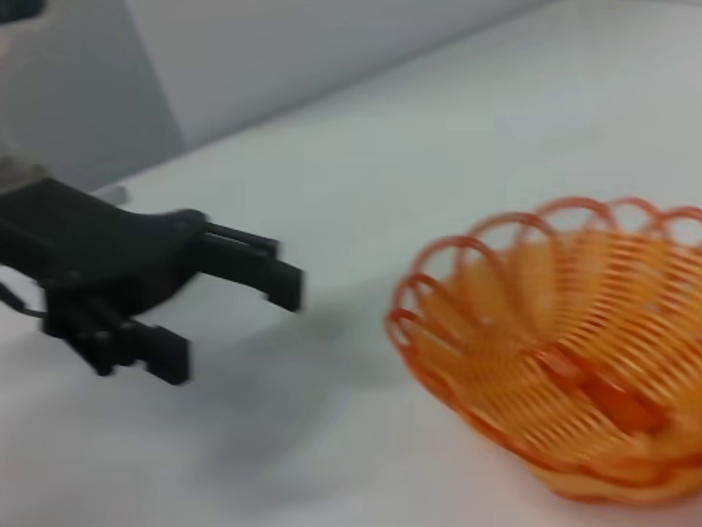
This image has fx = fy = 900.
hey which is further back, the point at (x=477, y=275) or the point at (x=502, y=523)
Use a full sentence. For the point at (x=477, y=275) versus the point at (x=502, y=523), the deeper object is the point at (x=477, y=275).
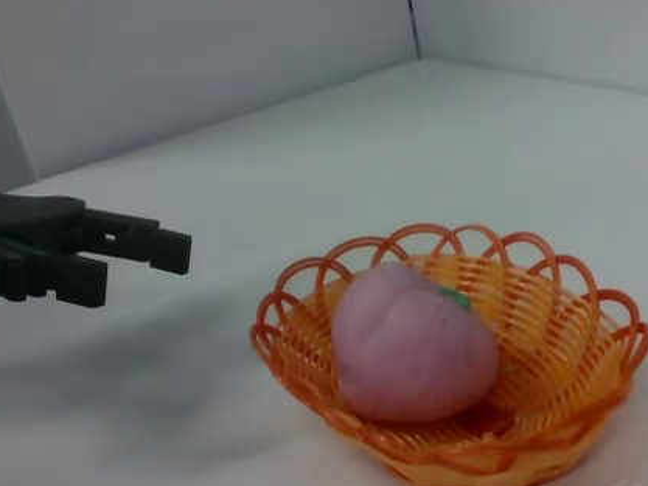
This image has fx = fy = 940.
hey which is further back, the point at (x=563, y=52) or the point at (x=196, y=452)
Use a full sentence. For the point at (x=563, y=52) versus the point at (x=196, y=452), the deeper object is the point at (x=563, y=52).
